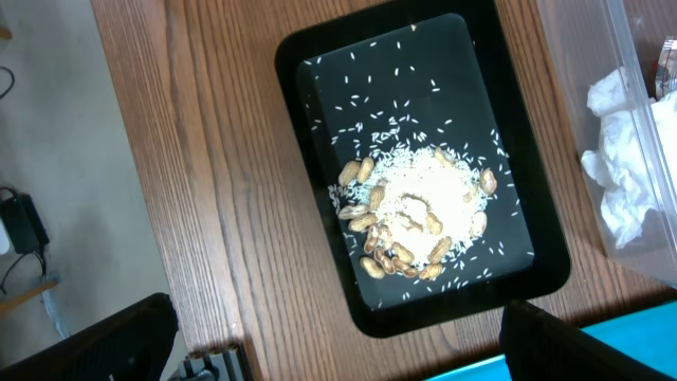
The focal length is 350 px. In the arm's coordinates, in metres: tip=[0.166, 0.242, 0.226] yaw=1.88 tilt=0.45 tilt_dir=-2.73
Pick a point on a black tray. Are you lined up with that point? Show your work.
Black tray: pixel (455, 49)
Spot straight below the gripper: (350, 224)
Gap right in the image ≈ 0.096 m
Gap up in the image ≈ 0.163 m
Image right, in the arm's axes = (cos(yaw), sin(yaw)) = (cos(1.88), sin(1.88)) = (-0.304, 0.953)
Image up, in the arm's axes = (-sin(yaw), cos(yaw)) = (-0.953, -0.304)
Move = gap right · image right + gap up · image up = 0.096 · (-0.304, 0.953) + 0.163 · (-0.953, -0.304) = (-0.185, 0.042) m
New position = tip + move = (0.166, 0.242) + (-0.185, 0.042) = (-0.019, 0.284) m
Length of the move = √((-0.185)² + 0.042²) = 0.190 m
Lined up (within 0.02 m)? 0.190 ≥ 0.02, so no
